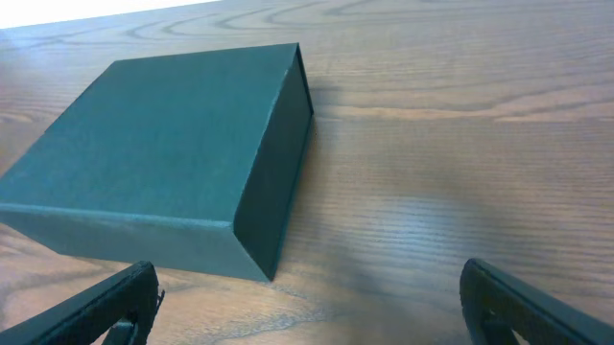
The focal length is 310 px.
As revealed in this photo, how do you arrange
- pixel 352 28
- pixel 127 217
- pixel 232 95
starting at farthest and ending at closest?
pixel 352 28 → pixel 232 95 → pixel 127 217

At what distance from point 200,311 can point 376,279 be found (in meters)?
0.13

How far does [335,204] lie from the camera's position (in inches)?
10.10

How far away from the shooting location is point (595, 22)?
1.109 feet

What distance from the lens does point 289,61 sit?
0.837 ft

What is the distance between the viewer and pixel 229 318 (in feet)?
0.71

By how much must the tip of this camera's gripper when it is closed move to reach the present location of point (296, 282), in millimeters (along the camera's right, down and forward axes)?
(-5, 45, 127)

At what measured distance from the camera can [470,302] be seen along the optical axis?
8.9 cm

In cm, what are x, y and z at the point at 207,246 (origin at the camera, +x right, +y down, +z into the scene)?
(-5.9, 4.7, 19.1)

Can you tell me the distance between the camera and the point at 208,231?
0.17m

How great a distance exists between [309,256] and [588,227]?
7.47 inches

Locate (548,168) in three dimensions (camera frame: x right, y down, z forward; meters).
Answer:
(0.189, -0.002, 0.239)

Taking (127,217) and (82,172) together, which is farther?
(82,172)

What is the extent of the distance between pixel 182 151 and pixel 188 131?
0.064ft

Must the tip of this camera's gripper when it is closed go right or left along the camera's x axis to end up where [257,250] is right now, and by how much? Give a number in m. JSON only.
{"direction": "left", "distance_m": 0.030}

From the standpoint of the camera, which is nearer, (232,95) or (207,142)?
(207,142)

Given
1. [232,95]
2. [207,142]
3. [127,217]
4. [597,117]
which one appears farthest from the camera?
[597,117]

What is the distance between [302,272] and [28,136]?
17.42 inches

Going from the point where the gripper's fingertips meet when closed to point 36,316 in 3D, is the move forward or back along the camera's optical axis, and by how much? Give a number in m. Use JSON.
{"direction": "back", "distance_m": 0.032}

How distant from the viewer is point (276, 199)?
23.2cm

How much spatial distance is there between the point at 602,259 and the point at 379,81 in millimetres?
240

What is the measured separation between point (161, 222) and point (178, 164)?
4.1cm

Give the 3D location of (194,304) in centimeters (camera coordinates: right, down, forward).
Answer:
(-8.0, 9.8, 22.7)

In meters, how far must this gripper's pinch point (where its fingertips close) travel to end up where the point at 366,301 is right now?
0.13

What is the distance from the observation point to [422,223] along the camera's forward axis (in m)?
0.23

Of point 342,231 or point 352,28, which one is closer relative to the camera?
point 342,231

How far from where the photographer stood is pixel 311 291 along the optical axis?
21.6cm
